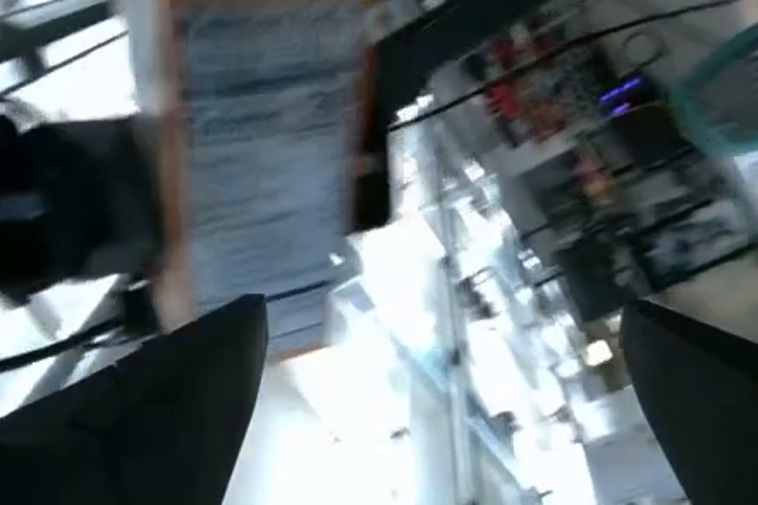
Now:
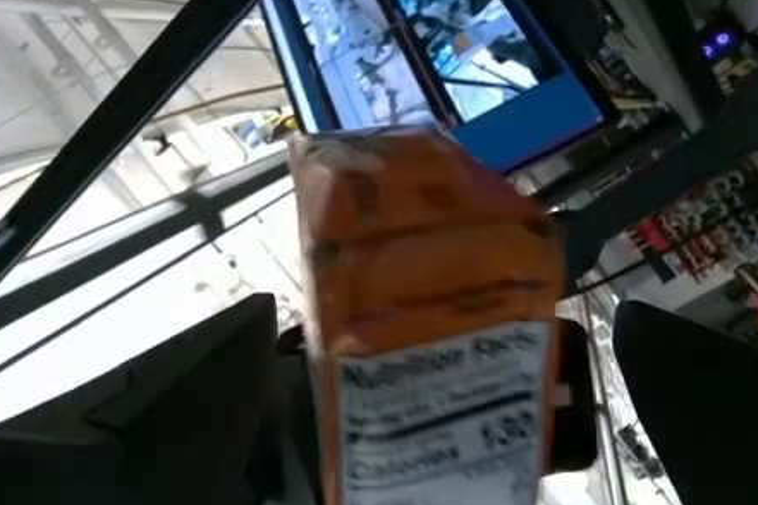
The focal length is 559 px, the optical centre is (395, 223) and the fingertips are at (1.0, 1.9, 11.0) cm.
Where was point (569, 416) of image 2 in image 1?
[373, 183]
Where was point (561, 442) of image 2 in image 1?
[365, 203]
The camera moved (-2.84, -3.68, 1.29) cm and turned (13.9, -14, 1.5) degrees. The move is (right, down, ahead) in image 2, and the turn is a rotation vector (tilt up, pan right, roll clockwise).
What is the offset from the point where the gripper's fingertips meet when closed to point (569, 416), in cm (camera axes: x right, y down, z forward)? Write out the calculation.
In image 1: (373, 183)
Lens distortion: small
Without the rotation = (373, 183) rotated by (-13.9, 14, -1.5) degrees = (513, 320)
Parallax in y = 320 − 416 = -96 px
Pixels from centre = 320 − 223 = 97 px
Depth = (focal length × move down − pixels from centre × move ahead) / parallax = (559 × (-3.68) − 97 × 1.29) / (-96) = (-2057.12 − 125.13) / (-96) = -2182.25 / (-96) = 22.7 cm
Right of the camera = (x − centre x) × depth / focal length = (569 − 395) × 22.7 / 559 = 7.1 cm
Down from the camera = (y − centre y) × depth / focal length = (416 − 223) × 22.7 / 559 = 7.8 cm
From the fingertips = (right, down, depth) − fingertips = (7.1, 7.8, 22.7) − (1.0, 1.9, 11.0) = (6.1, 5.9, 11.7) cm
Would the fingertips close on that exact spot? no
